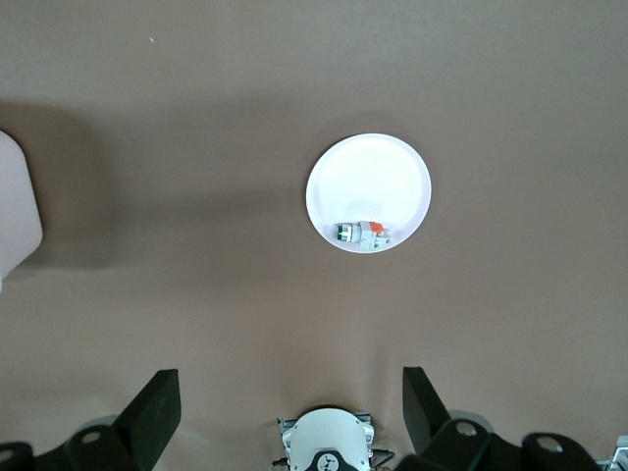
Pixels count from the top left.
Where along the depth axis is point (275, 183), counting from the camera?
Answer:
56.7cm.
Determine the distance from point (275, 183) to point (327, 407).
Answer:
47.3cm.
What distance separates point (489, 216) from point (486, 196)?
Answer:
3.4cm.
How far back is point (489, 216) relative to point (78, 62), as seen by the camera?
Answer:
10.3cm.
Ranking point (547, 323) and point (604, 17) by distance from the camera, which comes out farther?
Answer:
Point (547, 323).
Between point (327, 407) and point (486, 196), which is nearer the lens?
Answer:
Point (486, 196).
